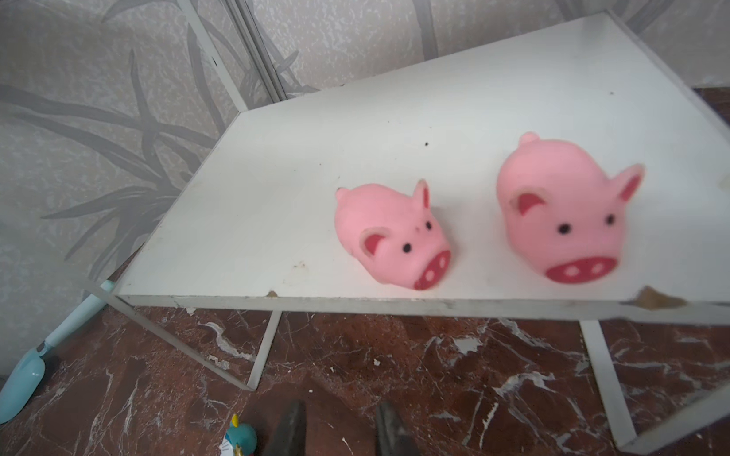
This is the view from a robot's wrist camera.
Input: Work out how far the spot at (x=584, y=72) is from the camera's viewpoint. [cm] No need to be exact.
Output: 17 cm.
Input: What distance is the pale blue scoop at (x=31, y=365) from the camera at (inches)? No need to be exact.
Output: 14 in.
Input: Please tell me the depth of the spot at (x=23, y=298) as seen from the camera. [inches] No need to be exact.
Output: 17 in.
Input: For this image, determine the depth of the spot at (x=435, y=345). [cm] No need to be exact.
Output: 26 cm.
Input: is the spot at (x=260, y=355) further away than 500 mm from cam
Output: No.
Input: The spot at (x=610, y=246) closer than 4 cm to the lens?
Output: No.
